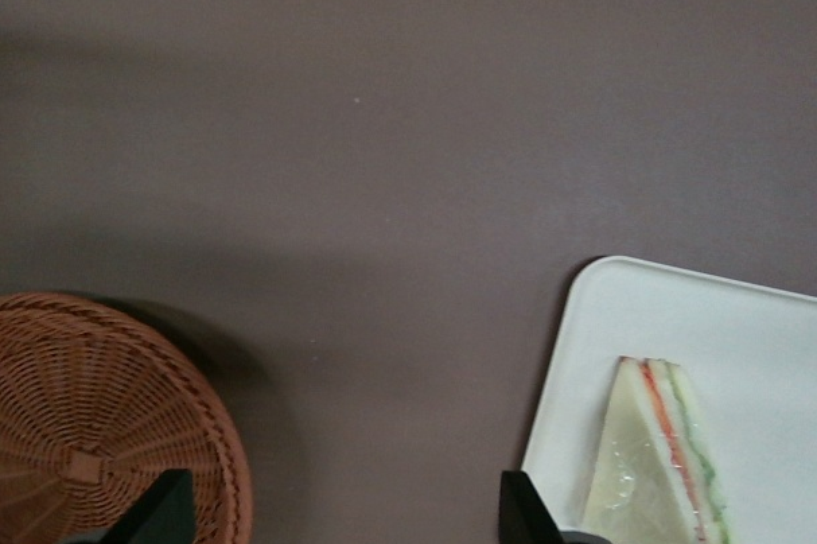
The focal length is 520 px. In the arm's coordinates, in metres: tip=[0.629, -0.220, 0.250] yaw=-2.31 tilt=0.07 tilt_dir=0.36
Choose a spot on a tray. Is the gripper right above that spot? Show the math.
Tray: pixel (762, 341)
Going straight down, the gripper lands at: (392, 333)
Error right in the picture ≈ 0.280 m
Error up in the picture ≈ -0.007 m
Picture right, in the arm's axes = (cos(yaw), sin(yaw)) = (cos(-2.31), sin(-2.31)) = (-0.674, -0.739)
Picture up, in the arm's axes = (-sin(yaw), cos(yaw)) = (0.739, -0.674)
Move = error right × picture right + error up × picture up = 0.280 × (-0.674, -0.739) + (-0.007) × (0.739, -0.674) = (-0.194, -0.202) m
Target = tip + move = (0.629, -0.220) + (-0.194, -0.202) = (0.435, -0.422) m
Length of the move = √((-0.194)² + (-0.202)²) = 0.280 m
Lined up (within 0.02 m)? 0.280 ≥ 0.02, so no
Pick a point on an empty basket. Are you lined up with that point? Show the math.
Empty basket: pixel (63, 422)
Going straight down, the gripper lands at: (392, 333)
Error right in the picture ≈ -0.261 m
Error up in the picture ≈ -0.067 m
Picture right, in the arm's axes = (cos(yaw), sin(yaw)) = (cos(-2.31), sin(-2.31)) = (-0.674, -0.739)
Picture up, in the arm's axes = (-sin(yaw), cos(yaw)) = (0.739, -0.674)
Move = error right × picture right + error up × picture up = -0.261 × (-0.674, -0.739) + (-0.067) × (0.739, -0.674) = (0.126, 0.238) m
Target = tip + move = (0.629, -0.220) + (0.126, 0.238) = (0.755, 0.018) m
Length of the move = √(0.126² + 0.238²) = 0.269 m
Lined up (within 0.02 m)? 0.269 ≥ 0.02, so no
